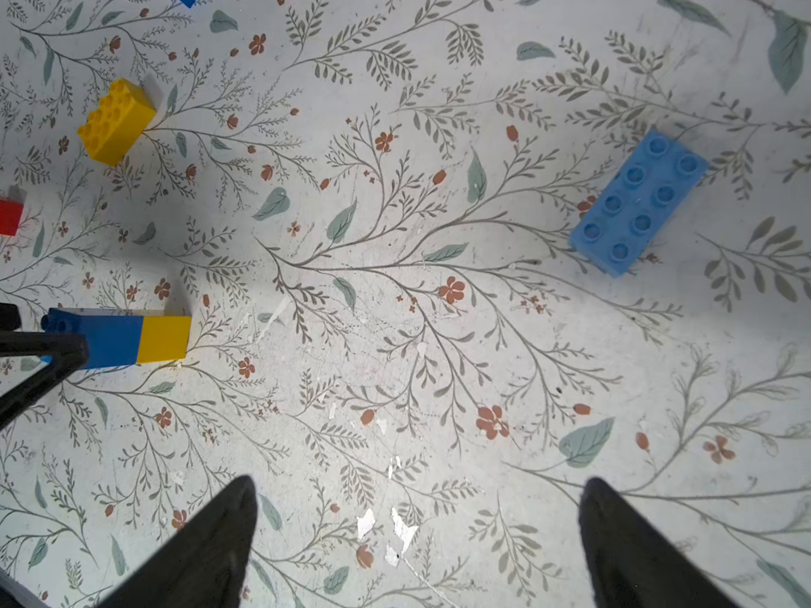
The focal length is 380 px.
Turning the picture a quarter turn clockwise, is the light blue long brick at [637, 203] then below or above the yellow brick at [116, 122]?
below
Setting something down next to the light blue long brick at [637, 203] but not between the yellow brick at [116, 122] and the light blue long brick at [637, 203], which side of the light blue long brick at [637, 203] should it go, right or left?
right
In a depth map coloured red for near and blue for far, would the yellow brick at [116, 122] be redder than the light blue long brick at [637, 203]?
no
